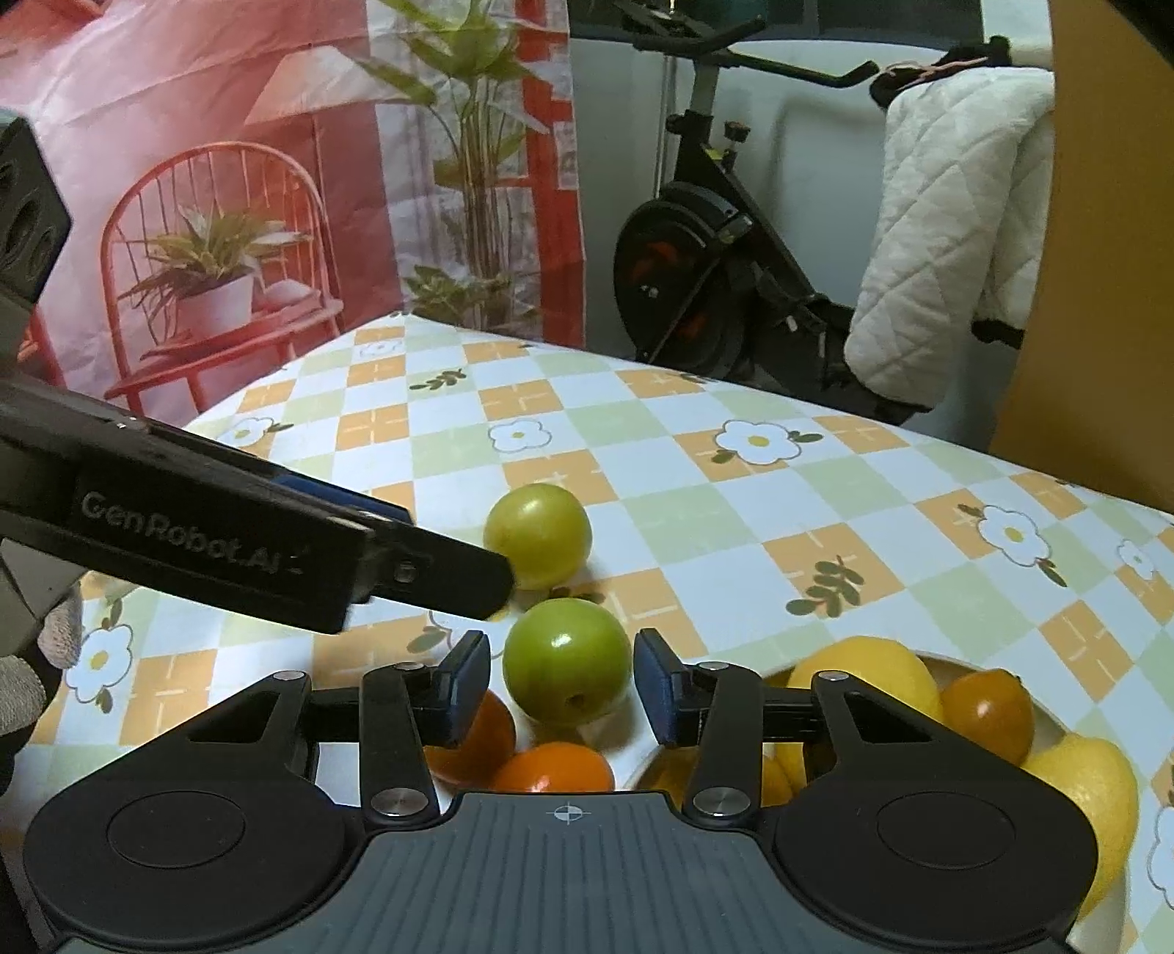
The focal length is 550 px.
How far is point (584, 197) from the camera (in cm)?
128.4
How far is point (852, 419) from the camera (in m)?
0.358
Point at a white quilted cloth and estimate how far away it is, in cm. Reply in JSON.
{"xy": [910, 323], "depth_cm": 55.3}
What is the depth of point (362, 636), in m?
0.230
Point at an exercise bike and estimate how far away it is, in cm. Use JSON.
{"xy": [715, 296], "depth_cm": 108.1}
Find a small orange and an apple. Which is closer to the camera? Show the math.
Small orange: pixel (552, 766), depth: about 14.7 cm
Apple: pixel (569, 654), depth: about 17.2 cm
Depths: 14.7 < 17.2
Closer to the camera: small orange
